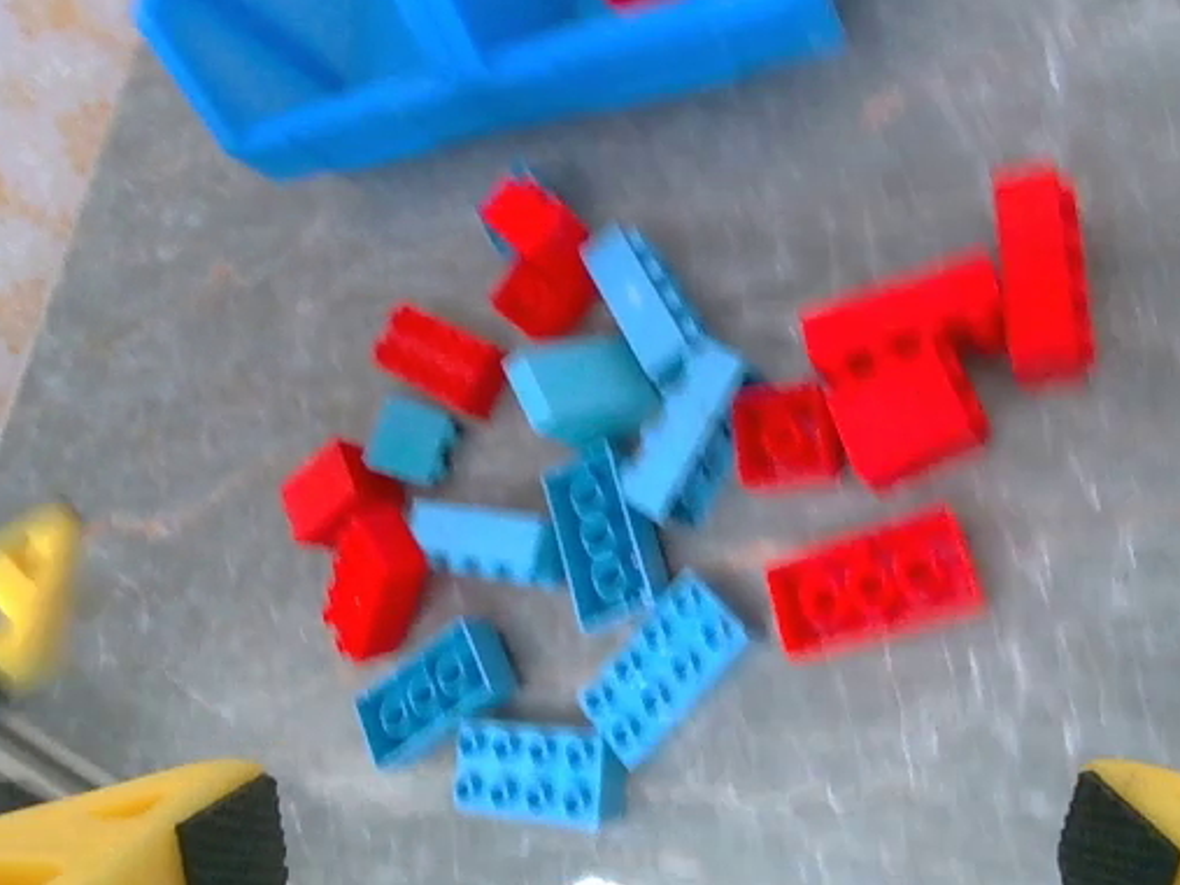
If the studs-down blue brick seen at (459, 676) and the light blue brick seen at (692, 639) were both pushed leftward across the camera's view, which of the light blue brick seen at (692, 639) or the studs-down blue brick seen at (459, 676) would be in the lead? Return JSON.
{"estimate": "the studs-down blue brick"}
Someone directly in front of the camera, looking back at it, wants to face the red lego seen at (904, 576). Should they turn right or left? Return JSON.
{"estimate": "left"}
When swapping the studs-down blue brick seen at (459, 676) and the red lego seen at (904, 576), which object travels toward the right of the frame: the red lego seen at (904, 576) or the studs-down blue brick seen at (459, 676)? Return JSON.
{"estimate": "the studs-down blue brick"}
